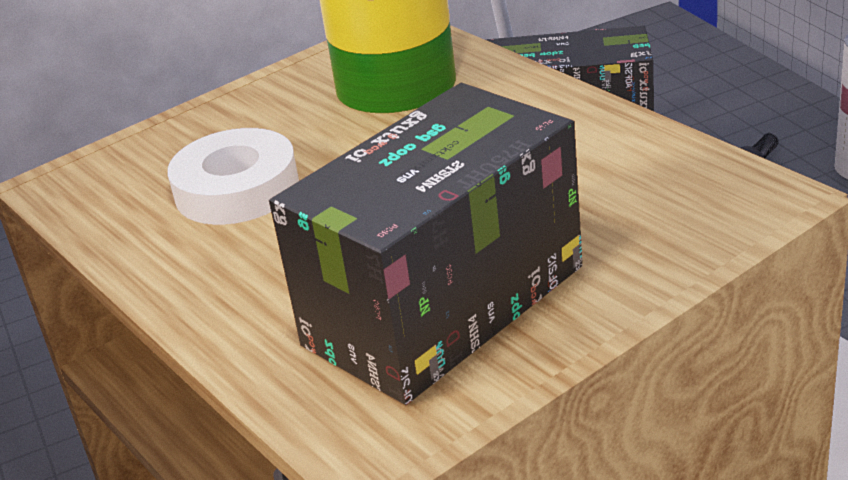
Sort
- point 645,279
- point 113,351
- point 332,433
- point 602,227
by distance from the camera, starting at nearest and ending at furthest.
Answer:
1. point 332,433
2. point 645,279
3. point 602,227
4. point 113,351

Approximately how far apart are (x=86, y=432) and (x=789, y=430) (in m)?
0.45

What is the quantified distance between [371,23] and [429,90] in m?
0.06

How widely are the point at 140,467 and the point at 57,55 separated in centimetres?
47.5

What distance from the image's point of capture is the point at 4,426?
992 millimetres

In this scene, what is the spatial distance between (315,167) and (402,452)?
9.51 inches

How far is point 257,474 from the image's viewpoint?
71.3cm

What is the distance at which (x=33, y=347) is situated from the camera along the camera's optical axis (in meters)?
1.07

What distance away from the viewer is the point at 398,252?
510mm

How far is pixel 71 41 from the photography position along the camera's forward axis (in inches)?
47.01

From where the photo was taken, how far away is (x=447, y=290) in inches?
21.36

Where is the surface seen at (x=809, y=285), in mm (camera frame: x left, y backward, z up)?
(-194, -642, -23)

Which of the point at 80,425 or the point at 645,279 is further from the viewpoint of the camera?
the point at 80,425

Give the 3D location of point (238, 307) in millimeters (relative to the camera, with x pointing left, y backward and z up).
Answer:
(91, -622, -33)

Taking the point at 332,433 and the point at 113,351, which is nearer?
the point at 332,433

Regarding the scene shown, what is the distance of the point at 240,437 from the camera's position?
0.74 meters

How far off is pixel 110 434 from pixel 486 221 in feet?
1.37

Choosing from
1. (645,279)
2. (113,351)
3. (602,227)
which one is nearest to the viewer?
(645,279)

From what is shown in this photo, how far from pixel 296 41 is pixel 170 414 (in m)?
0.61

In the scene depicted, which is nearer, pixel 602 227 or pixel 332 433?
pixel 332 433

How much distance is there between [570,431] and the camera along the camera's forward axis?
22.00 inches

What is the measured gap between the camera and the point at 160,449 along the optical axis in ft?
2.42

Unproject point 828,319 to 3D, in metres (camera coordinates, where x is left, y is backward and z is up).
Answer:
(-0.213, -0.670, -0.042)
